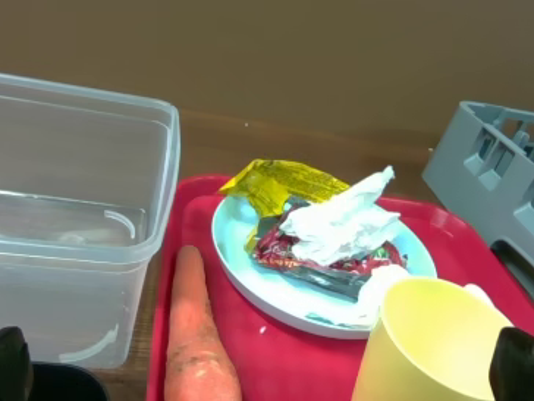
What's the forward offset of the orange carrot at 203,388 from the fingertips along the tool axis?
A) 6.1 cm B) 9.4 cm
B
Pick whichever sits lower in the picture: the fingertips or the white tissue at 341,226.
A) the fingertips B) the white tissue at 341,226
A
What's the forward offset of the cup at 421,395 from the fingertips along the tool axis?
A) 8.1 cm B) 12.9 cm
A
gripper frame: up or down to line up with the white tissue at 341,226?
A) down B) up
A
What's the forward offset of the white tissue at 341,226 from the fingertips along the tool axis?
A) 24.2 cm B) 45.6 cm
A
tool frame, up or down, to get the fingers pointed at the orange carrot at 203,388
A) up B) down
B
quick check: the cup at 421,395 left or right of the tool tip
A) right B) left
A
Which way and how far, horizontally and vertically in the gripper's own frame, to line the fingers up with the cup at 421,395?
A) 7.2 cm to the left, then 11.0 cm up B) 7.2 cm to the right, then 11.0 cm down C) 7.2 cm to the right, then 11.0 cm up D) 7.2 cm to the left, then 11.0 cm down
B
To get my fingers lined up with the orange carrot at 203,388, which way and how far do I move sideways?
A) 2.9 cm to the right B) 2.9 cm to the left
B
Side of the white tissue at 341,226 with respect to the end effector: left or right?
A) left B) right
B
